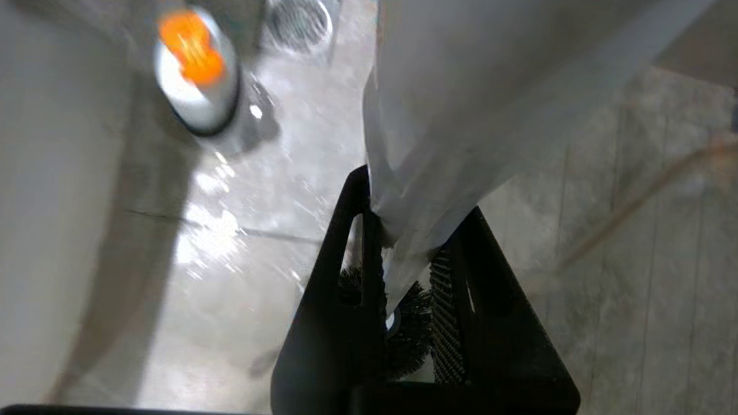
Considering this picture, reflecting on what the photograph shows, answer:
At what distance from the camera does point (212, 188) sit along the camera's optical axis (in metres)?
0.563

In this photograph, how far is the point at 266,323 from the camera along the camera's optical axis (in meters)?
0.556

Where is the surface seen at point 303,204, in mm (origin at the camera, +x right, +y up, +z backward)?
(-90, 6, -582)

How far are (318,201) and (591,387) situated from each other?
0.468m

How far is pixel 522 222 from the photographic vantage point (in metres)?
0.612

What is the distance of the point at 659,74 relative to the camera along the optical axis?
2.304ft

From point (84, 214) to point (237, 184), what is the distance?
0.618 ft

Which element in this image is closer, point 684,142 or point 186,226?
point 186,226

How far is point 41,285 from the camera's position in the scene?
0.504 metres

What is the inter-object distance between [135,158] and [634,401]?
77.1cm

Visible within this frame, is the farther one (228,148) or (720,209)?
(720,209)

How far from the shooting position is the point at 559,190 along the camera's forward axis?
63.1 centimetres

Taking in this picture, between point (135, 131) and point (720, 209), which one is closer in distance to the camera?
point (135, 131)

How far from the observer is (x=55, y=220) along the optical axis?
51.1 cm

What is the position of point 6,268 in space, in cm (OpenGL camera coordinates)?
(-43.1, -7.3, -49.5)

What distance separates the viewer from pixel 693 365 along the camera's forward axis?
0.644m

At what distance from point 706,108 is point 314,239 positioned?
0.680 m

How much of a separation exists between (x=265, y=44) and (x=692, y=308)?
746 mm

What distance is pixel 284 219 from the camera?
1.888ft

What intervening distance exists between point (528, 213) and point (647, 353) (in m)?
0.276

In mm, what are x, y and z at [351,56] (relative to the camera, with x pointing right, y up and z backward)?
(-26, 219, -612)
